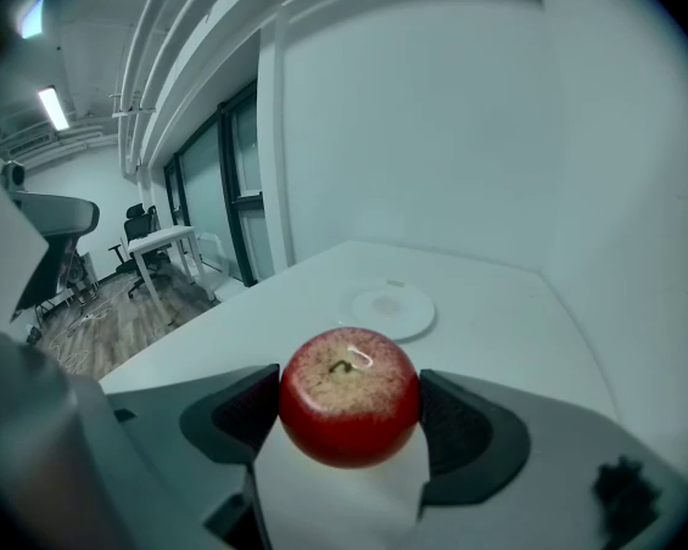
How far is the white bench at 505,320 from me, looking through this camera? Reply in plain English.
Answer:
23.3 centimetres from the camera.
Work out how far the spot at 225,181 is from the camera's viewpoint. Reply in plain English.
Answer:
Roughly 131.1 centimetres.
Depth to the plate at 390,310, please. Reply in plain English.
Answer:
Somewhere near 27.5 centimetres.
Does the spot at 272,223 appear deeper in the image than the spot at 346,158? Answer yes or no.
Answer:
yes
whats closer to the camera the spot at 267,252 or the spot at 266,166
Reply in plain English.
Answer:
the spot at 266,166
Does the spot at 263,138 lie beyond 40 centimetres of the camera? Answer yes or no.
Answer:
yes
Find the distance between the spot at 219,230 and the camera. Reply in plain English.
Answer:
About 183.2 centimetres.
